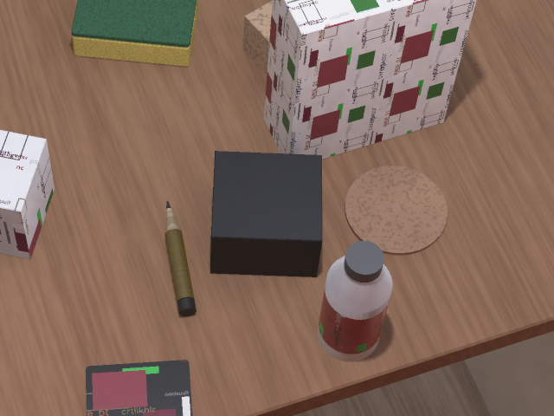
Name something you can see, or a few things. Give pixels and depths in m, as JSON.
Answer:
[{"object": "bottle", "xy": [355, 302], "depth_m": 1.050}, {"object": "box", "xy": [267, 214], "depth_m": 1.129}]

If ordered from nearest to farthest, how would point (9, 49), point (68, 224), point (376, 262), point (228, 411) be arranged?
1. point (376, 262)
2. point (228, 411)
3. point (68, 224)
4. point (9, 49)

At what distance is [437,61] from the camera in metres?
1.173

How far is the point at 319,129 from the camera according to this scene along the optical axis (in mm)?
1193

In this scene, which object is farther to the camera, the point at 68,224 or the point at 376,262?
the point at 68,224

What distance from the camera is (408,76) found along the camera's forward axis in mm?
1176

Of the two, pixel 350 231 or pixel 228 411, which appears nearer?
pixel 228 411

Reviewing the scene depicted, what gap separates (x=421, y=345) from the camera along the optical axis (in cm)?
114.4

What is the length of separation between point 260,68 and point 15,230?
30.1cm

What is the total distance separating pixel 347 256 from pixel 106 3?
0.398m

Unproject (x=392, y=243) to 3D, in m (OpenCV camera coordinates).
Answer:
(0.102, 0.031, 1.190)

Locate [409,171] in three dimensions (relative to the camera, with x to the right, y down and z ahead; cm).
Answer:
(12.1, -3.4, 123.2)

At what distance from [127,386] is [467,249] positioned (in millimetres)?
326

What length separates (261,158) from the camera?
3.803ft

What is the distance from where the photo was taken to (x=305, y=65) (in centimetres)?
110.1

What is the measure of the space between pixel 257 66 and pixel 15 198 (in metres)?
0.300

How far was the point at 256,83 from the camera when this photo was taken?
4.200 feet

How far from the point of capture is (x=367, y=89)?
3.833 feet
